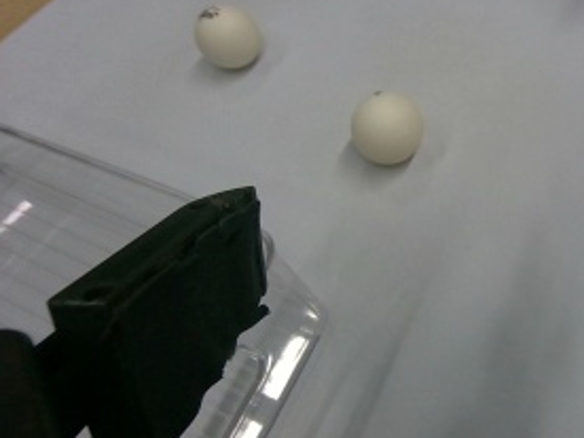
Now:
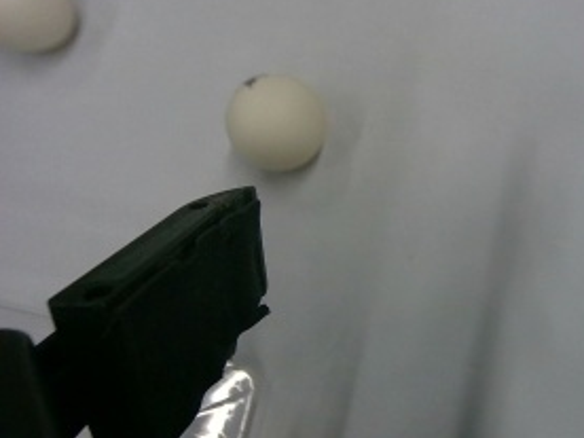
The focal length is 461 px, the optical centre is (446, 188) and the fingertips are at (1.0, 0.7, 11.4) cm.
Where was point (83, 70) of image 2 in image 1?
[254, 84]
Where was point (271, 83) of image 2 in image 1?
[391, 97]
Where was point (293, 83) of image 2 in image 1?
[406, 101]
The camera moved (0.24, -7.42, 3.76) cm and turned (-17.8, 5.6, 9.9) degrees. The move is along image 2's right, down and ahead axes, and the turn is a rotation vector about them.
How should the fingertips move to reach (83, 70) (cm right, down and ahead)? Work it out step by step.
In image 1: (254, 84)
Lens distortion: small
With the camera's turn undone = (254, 84) rotated by (17.8, -5.6, -9.9) degrees = (139, -46)
Parallax in y = -46 - 70 = -116 px
Pixels from centre = -46 - 188 = -234 px
Depth = (focal length * move down - pixels from centre * move ahead) / parallax = (461 * (-7.42) - (-234) * 3.76) / (-116) = (-3420.62 - (-879.84)) / (-116) = -2540.78 / (-116) = 21.9 cm
Right of the camera ≈ -17.5 cm
Down from the camera ≈ -5.7 cm
From the fingertips = (right, down, depth) - fingertips = (-17.5, -5.7, 21.9) - (1.0, 0.7, 11.4) = (-18.5, -6.4, 10.5) cm
Between the fingers? no
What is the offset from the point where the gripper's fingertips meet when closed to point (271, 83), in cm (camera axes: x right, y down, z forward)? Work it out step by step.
In image 1: (391, 97)
Lens distortion: small
With the camera's turn undone = (391, 97) rotated by (17.8, -5.6, -9.9) degrees = (304, -53)
Parallax in y = -53 - 83 = -136 px
Pixels from centre = -53 - 188 = -241 px
Depth = (focal length * move down - pixels from centre * move ahead) / parallax = (461 * (-7.42) - (-241) * 3.76) / (-136) = (-3420.62 - (-906.16)) / (-136) = -2514.46 / (-136) = 18.5 cm
Right of the camera = (x - centre x) * depth / focal length = (271 - 446) * 18.5 / 461 = -7.0 cm
Down from the camera = (y - centre y) * depth / focal length = (83 - 188) * 18.5 / 461 = -4.2 cm
From the fingertips = (right, down, depth) - fingertips = (-7.0, -4.2, 18.5) - (1.0, 0.7, 11.4) = (-8.0, -4.9, 7.1) cm
Between the fingers? no
